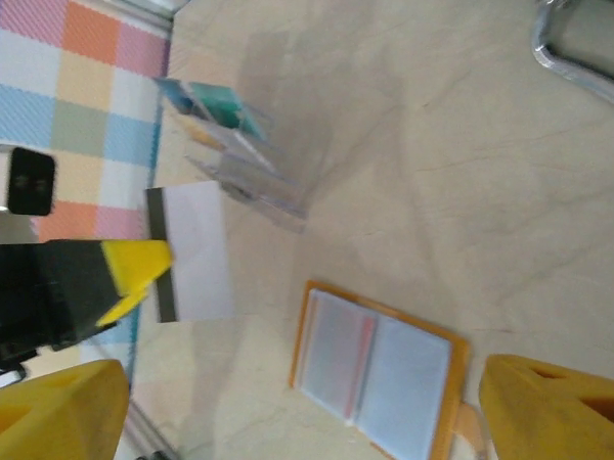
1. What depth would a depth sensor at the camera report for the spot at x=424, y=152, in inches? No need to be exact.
12 in
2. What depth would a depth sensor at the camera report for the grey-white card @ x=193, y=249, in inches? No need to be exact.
10 in
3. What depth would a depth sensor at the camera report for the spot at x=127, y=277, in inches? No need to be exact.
9 in
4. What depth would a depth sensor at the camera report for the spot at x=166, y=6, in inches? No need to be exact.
29 in
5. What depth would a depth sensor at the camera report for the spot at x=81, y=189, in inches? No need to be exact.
28 in
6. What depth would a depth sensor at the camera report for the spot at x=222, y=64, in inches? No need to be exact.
22 in
